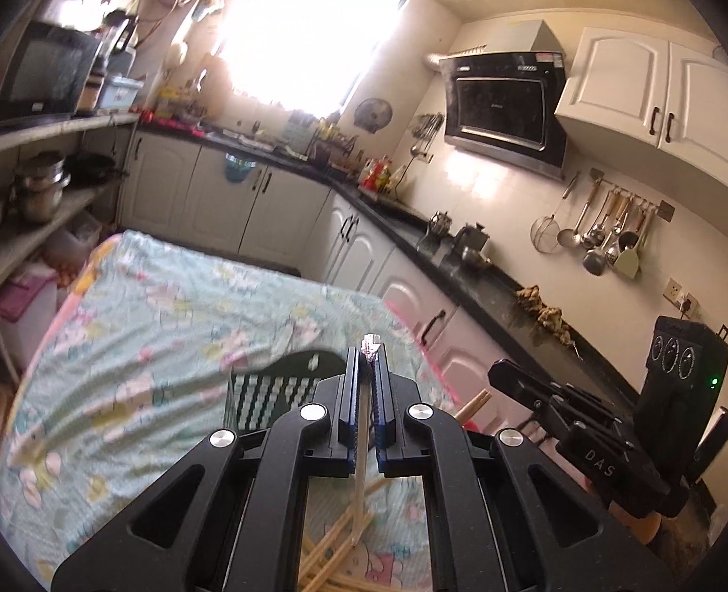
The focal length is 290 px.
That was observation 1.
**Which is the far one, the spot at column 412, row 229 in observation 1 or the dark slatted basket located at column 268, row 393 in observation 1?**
The spot at column 412, row 229 in observation 1

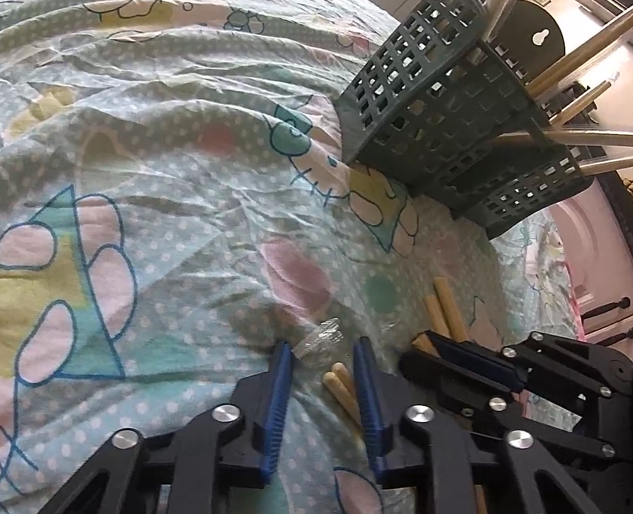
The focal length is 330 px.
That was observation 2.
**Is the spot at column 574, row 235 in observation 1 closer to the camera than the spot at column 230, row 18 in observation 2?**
Nope

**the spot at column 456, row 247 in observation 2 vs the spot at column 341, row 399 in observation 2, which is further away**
The spot at column 456, row 247 in observation 2

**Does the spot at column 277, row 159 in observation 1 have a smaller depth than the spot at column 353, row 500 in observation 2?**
Nope

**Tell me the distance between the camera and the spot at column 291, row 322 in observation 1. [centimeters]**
Roughly 57.3 cm

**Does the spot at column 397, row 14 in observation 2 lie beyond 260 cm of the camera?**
Nope

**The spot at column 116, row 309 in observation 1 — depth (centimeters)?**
Roughly 35.2 cm

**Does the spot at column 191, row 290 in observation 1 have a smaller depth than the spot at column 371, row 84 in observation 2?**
Nope

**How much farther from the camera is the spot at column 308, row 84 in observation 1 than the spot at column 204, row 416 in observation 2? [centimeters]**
167.0 cm

